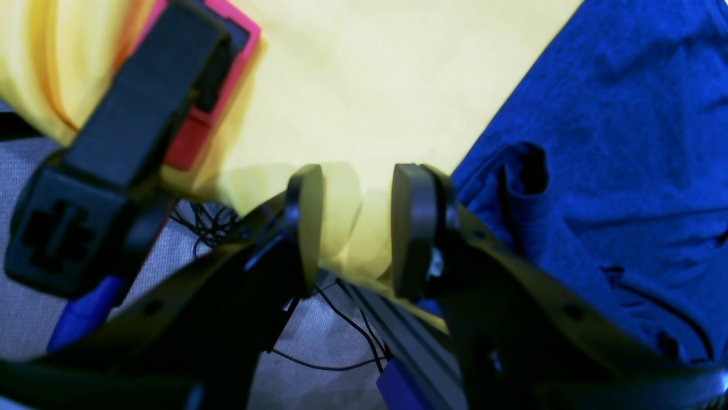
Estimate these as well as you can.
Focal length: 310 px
Q1. Is the spot at pixel [700, 319] or is the shirt at [625, 143] the farther one from the camera?
A1. the spot at pixel [700, 319]

Q2. Does the spot at pixel [52, 52] lie farther from the camera than the spot at pixel [575, 118]? Return a boolean.
A2. false

Q3. Distance of the spot at pixel [265, 242] from camera < 10 cm? Return a boolean.
A3. true

Q4. How much larger is the depth of the spot at pixel [408, 355] than that of the spot at pixel [42, 92], in cm?
A4. 32.9 cm

